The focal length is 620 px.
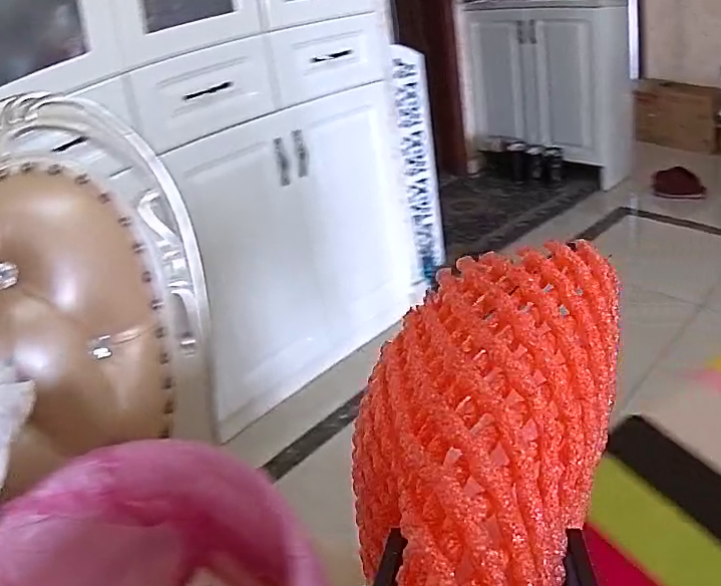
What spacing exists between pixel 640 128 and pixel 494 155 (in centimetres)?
111.8

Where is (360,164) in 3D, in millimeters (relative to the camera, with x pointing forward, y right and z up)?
(1800, -8, 379)

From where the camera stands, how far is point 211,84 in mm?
1406

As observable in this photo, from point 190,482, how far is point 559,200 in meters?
2.771

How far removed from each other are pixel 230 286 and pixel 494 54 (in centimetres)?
217.5

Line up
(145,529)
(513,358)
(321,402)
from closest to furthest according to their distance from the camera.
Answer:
(513,358) → (145,529) → (321,402)

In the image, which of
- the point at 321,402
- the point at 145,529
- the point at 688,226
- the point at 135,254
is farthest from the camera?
the point at 688,226

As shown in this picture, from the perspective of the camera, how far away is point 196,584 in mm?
383

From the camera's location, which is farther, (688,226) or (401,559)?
(688,226)

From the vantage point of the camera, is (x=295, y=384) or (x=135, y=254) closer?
(x=135, y=254)

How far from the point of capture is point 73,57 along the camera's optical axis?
116.5 cm

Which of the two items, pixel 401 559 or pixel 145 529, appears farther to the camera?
pixel 145 529

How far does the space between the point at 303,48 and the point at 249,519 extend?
143.2cm

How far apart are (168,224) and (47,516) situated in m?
0.374

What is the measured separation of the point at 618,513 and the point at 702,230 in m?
2.474

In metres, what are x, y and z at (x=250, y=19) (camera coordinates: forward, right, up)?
(1.427, -0.297, 0.682)

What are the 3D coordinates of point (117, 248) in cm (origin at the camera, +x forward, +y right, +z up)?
(61.4, -25.5, 5.3)

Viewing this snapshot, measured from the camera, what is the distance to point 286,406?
5.861 ft

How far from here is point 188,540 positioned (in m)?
0.406

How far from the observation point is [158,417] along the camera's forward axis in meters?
0.660

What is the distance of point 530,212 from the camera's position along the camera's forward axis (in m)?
2.785

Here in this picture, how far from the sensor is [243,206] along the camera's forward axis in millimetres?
1549

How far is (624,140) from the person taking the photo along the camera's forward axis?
2991 millimetres
